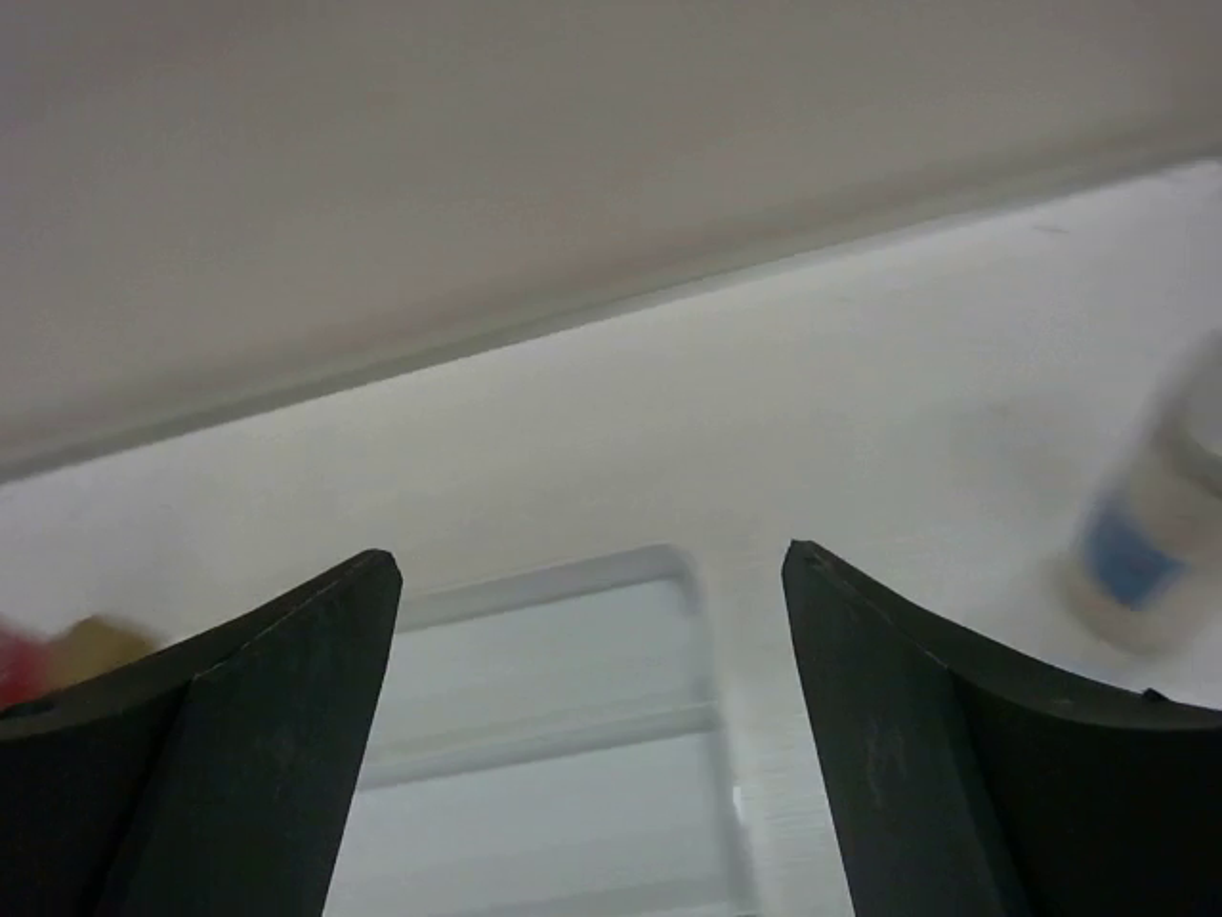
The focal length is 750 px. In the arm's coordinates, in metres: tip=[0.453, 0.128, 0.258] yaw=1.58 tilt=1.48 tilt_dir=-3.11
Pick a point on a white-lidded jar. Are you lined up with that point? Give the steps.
White-lidded jar: at (1148, 553)
Spot straight below the gripper: (740, 795)
Error right in the picture ≈ 0.163 m
Error up in the picture ≈ 0.055 m
Picture right, in the arm's axes = (cos(yaw), sin(yaw)) = (cos(1.58), sin(1.58)) = (-0.009, 1.000)
Picture up, in the arm's axes = (-sin(yaw), cos(yaw)) = (-1.000, -0.009)
Move = error right × picture right + error up × picture up = 0.163 × (-0.009, 1.000) + 0.055 × (-1.000, -0.009) = (-0.056, 0.163) m
New position = tip + move = (0.453, 0.128) + (-0.056, 0.163) = (0.397, 0.291) m
Distance to move = √((-0.056)² + 0.163²) = 0.172 m
Lined up (within 0.02 m)? 0.172 ≥ 0.02, so no
